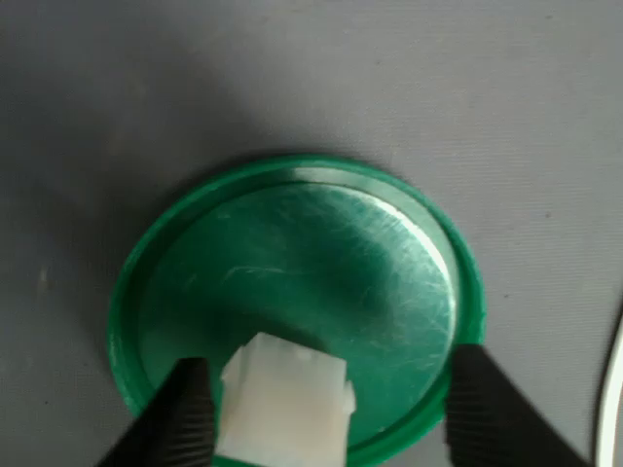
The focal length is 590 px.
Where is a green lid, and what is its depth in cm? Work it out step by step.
Location: (316, 252)
Edges: (127, 259), (472, 342)
Apparent span = √((472 - 127)² + (342 - 259)²) = 355 px
Actual span ≈ 8.9 cm
Distance = focal length × actual span / apparent span = 590 × 8.9 / 355 = 14.8 cm
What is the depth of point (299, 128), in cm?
13.0
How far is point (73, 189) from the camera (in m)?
0.13
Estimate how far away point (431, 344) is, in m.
0.15
